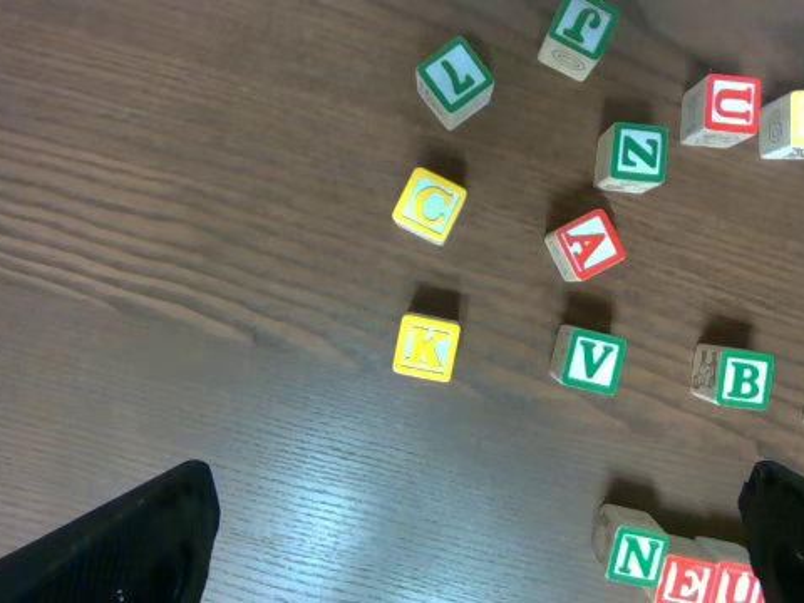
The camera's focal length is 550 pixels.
Tell me how to nudge the arm so it's aiming right at the red-lettered cube at (x=722, y=101). right 0.131 m, then up 0.042 m
Tell me how to nudge the arm so it's aiming right at the small wooden cube at (x=454, y=77). left 0.010 m, then up 0.053 m
My fingers vs the yellow block at (x=431, y=200): how far apart, left to right? left 0.022 m
Forward gap along the approach axis between gripper tips and the red-lettered cube at (x=722, y=101)? 0.232 m
Estimate depth: the yellow block at (x=431, y=200). 0.276 m
